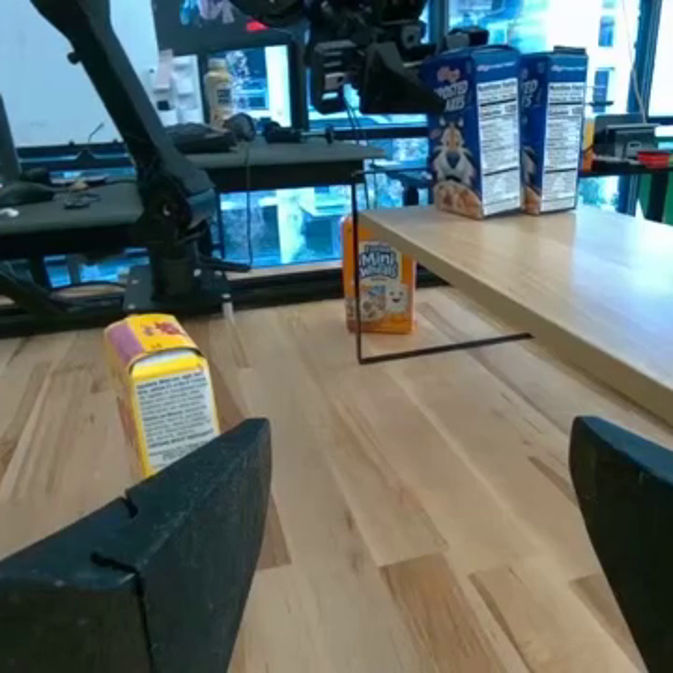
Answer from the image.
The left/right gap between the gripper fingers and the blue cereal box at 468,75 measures 61mm to the right.
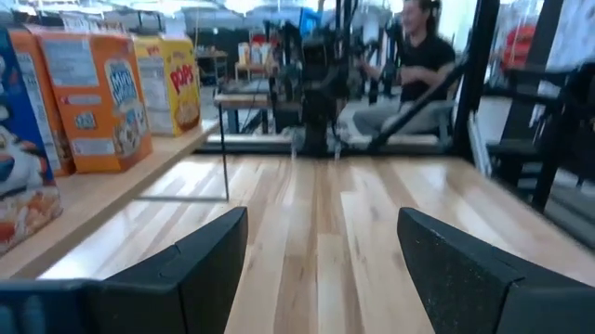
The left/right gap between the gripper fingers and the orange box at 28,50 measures 223mm to the left.
